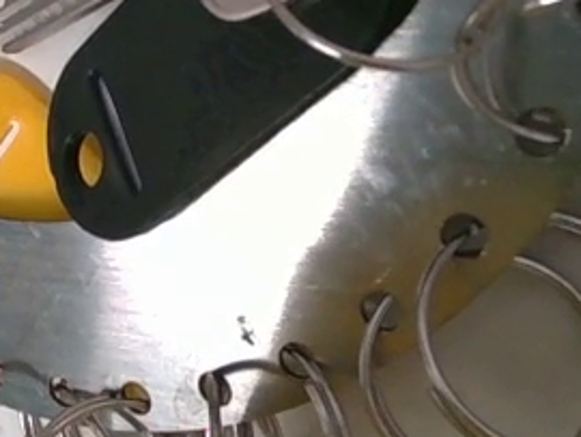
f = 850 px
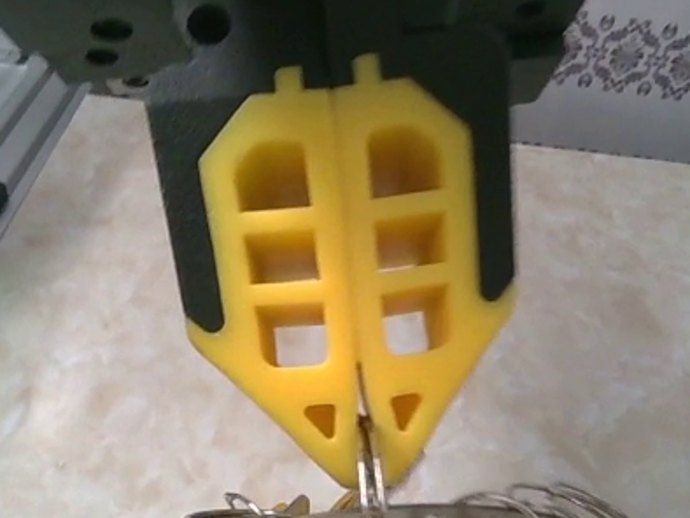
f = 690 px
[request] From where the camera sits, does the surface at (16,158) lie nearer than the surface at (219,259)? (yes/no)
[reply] No.
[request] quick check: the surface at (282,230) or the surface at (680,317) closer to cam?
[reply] The surface at (282,230).
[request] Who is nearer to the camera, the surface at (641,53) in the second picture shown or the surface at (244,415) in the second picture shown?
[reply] The surface at (244,415) in the second picture shown.
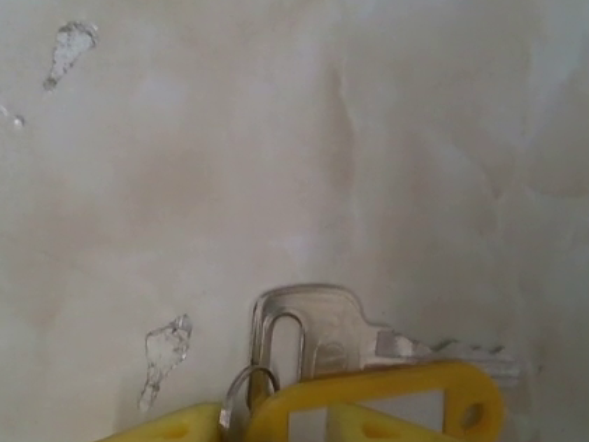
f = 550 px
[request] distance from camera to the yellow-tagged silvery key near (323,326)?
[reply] About 98 mm.
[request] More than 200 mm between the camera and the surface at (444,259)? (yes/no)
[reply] No.
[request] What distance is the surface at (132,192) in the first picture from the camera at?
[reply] About 89 mm.
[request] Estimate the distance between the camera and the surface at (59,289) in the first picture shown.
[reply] About 99 mm.
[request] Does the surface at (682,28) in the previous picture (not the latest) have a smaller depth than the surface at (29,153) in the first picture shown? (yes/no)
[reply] No.
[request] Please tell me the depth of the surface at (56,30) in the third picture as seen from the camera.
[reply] About 86 mm.
